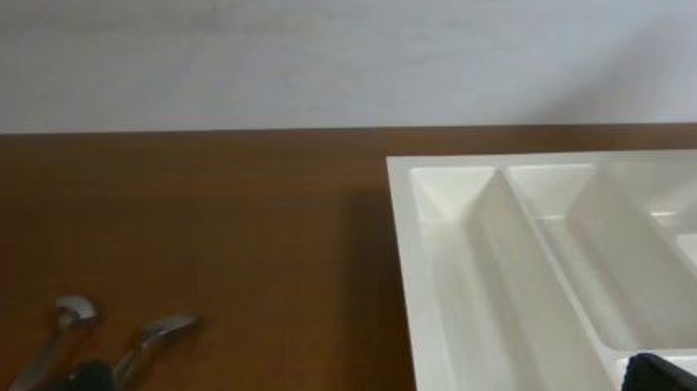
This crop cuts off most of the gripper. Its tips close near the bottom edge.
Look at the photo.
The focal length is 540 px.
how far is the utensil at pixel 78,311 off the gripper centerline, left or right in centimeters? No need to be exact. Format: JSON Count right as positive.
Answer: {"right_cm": -20}
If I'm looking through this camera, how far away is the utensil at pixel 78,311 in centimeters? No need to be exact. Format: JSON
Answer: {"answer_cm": 35}
